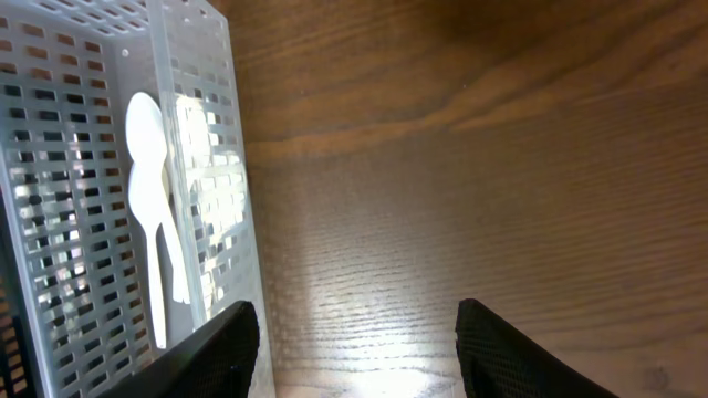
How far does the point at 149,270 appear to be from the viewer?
11.66 inches

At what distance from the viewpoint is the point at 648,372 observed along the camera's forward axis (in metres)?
0.237

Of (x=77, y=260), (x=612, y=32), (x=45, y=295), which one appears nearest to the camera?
(x=612, y=32)

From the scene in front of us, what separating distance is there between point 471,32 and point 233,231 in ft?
0.684

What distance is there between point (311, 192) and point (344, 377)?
0.149 metres

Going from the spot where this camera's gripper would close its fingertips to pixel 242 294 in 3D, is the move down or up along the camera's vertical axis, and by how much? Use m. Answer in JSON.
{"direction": "down", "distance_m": 0.036}

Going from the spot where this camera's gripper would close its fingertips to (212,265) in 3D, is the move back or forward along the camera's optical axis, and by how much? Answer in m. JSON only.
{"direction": "forward", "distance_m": 0.134}

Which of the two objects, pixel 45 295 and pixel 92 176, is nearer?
pixel 45 295

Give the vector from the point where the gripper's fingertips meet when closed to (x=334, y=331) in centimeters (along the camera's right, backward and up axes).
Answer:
(-1.2, -18.5, -7.0)

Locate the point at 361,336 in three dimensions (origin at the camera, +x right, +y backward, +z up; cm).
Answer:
(0.8, -27.6, -10.7)

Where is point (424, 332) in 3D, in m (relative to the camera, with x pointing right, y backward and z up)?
(0.054, -0.266, -0.100)

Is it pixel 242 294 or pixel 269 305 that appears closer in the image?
pixel 242 294

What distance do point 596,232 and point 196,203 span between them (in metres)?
0.255

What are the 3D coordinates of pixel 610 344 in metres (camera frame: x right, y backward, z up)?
(0.175, -0.240, -0.099)

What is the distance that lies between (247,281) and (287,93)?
0.467 ft

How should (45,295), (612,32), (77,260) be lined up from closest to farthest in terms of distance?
(612,32) → (45,295) → (77,260)

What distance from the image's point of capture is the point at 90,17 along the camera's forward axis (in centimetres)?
24.8

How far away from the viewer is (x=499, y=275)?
0.817 feet

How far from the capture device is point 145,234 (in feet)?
0.974

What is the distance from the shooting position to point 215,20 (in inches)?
9.78

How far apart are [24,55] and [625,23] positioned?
39.0 centimetres

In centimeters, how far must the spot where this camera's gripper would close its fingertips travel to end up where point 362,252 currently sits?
17.3

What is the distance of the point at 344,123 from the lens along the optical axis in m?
0.257

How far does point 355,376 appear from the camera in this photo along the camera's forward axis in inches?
11.10

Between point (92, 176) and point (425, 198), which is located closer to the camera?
point (425, 198)

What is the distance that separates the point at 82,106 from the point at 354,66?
0.210 metres

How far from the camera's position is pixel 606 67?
219 mm
